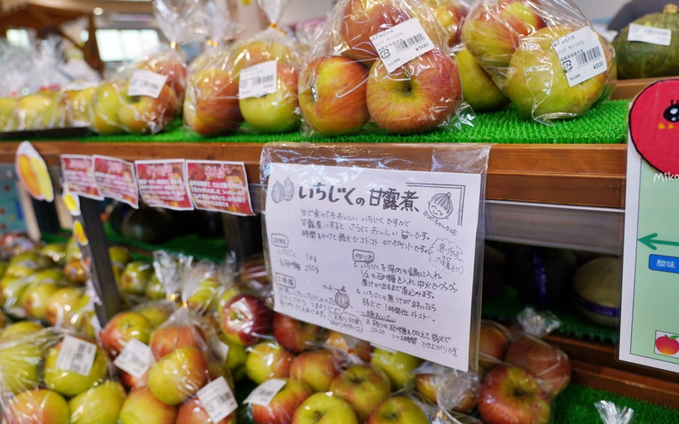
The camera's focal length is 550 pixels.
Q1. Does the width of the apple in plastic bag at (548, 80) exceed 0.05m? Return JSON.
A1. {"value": true}

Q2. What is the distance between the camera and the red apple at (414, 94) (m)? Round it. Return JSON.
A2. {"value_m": 0.55}

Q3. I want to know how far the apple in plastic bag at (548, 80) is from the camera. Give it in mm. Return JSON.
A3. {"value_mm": 535}

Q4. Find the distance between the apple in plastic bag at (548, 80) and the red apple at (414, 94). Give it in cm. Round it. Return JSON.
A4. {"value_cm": 13}

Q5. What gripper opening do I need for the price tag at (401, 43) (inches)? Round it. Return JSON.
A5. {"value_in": 2}

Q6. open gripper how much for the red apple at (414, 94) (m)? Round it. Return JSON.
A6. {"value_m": 0.10}

